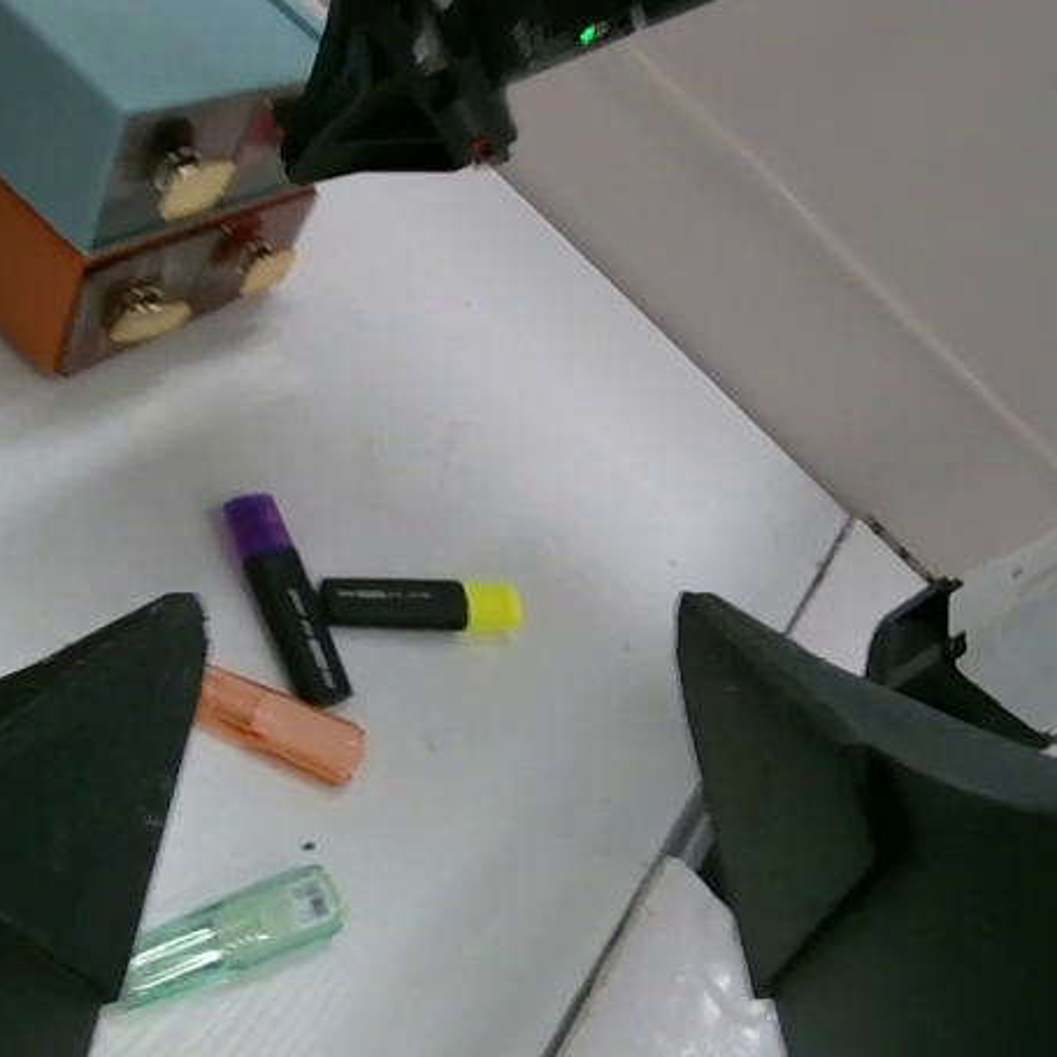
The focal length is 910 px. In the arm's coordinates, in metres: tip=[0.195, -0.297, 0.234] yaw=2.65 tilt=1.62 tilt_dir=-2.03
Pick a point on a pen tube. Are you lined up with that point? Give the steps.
Pen tube: pixel (279, 581)
Spot straight below the gripper: (117, 974)
Error right in the image ≈ 0.027 m
Error up in the image ≈ 0.162 m
Image right, in the arm's axes = (cos(yaw), sin(yaw)) = (cos(2.65), sin(2.65)) = (-0.882, 0.472)
Image up, in the arm's axes = (-sin(yaw), cos(yaw)) = (-0.472, -0.882)
Move = error right × image right + error up × image up = 0.027 × (-0.882, 0.472) + 0.162 × (-0.472, -0.882) = (-0.100, -0.130) m
Goal = tip + move = (0.195, -0.297) + (-0.100, -0.130) = (0.095, -0.427) m
Distance to move = √((-0.100)² + (-0.130)²) = 0.164 m
Lined up (within 0.02 m)? 0.164 ≥ 0.02, so no
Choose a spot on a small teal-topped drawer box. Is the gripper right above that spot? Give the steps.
Small teal-topped drawer box: pixel (108, 70)
Spot straight below the gripper: (117, 974)
Error right in the image ≈ -0.105 m
Error up in the image ≈ 0.257 m
Image right, in the arm's axes = (cos(yaw), sin(yaw)) = (cos(2.65), sin(2.65)) = (-0.882, 0.472)
Image up, in the arm's axes = (-sin(yaw), cos(yaw)) = (-0.472, -0.882)
Move = error right × image right + error up × image up = -0.105 × (-0.882, 0.472) + 0.257 × (-0.472, -0.882) = (-0.029, -0.276) m
Goal = tip + move = (0.195, -0.297) + (-0.029, -0.276) = (0.166, -0.573) m
Distance to move = √((-0.029)² + (-0.276)²) = 0.278 m
Lined up (within 0.02 m)? 0.278 ≥ 0.02, so no
